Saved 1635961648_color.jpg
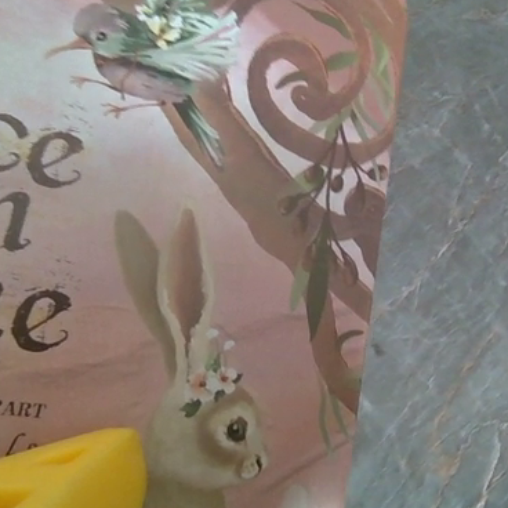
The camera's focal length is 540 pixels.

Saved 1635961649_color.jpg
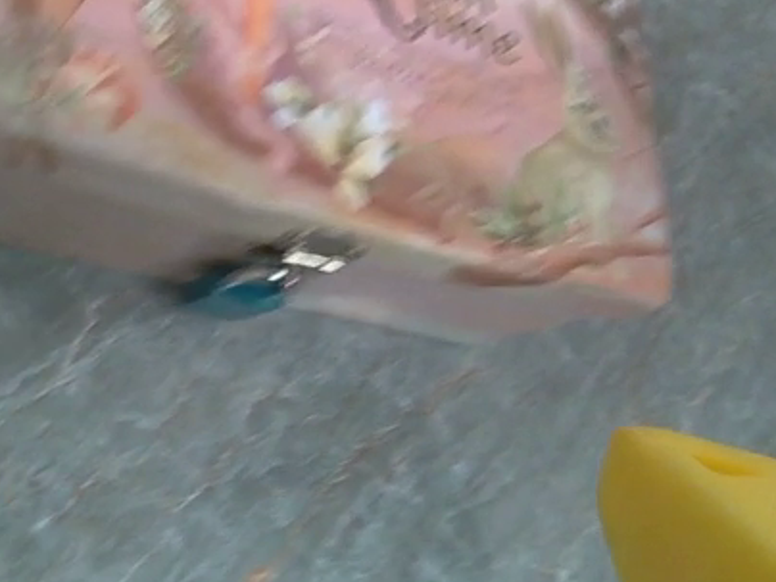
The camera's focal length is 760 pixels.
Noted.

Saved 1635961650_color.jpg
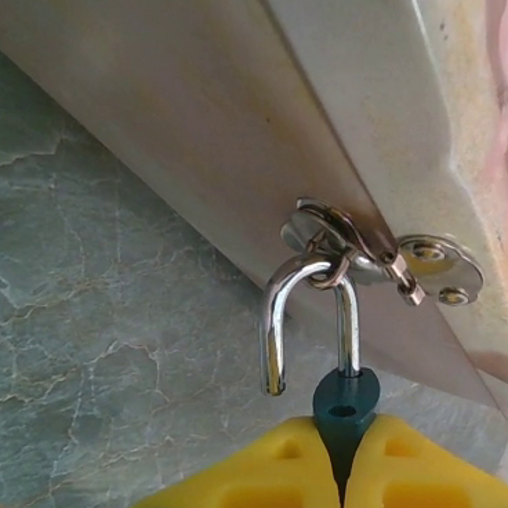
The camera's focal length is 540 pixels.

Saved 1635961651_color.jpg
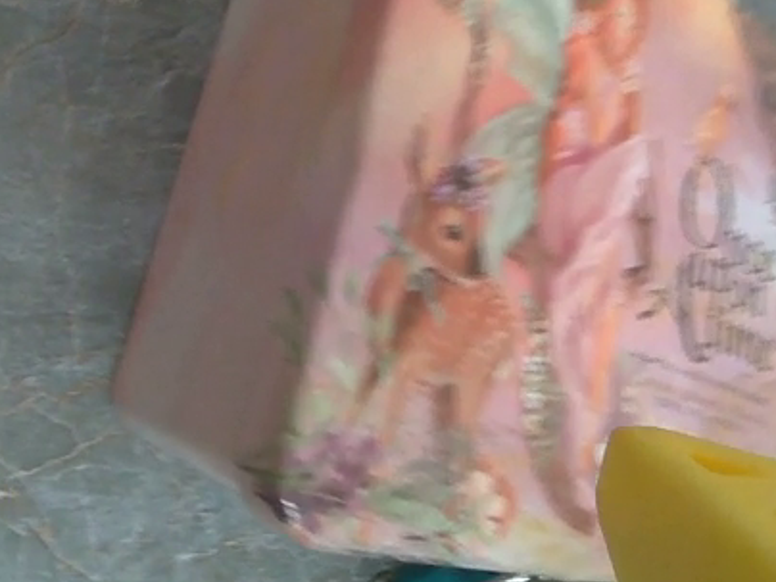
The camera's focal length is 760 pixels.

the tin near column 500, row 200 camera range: 17.2 cm
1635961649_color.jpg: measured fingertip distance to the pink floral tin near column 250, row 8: 12.5 cm
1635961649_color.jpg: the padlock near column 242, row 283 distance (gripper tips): 11.8 cm
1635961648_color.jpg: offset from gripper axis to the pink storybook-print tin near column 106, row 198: left: 4.4 cm and up: 3.7 cm
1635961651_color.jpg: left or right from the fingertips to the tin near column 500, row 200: right
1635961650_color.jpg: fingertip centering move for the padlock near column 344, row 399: right: 0.0 cm and up: 1.1 cm
